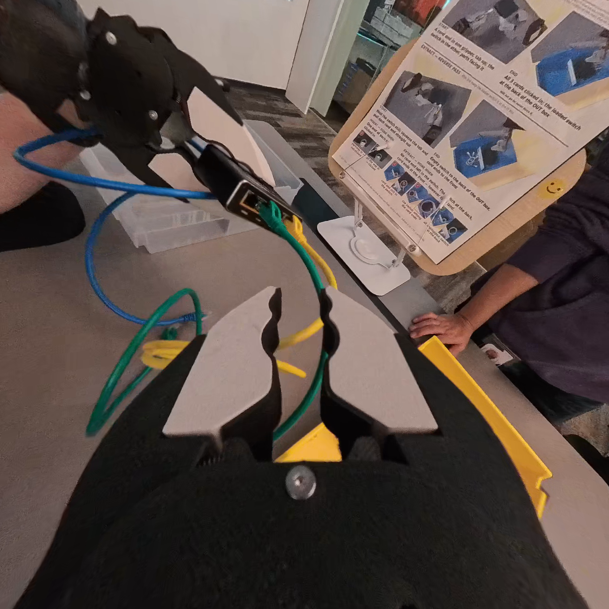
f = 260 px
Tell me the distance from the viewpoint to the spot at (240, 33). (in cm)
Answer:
241.6 cm
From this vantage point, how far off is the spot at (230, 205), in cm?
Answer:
19.4 cm
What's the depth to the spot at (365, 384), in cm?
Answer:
7.5 cm
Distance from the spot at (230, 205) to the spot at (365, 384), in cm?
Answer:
17.1 cm
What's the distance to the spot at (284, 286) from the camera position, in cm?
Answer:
46.3 cm
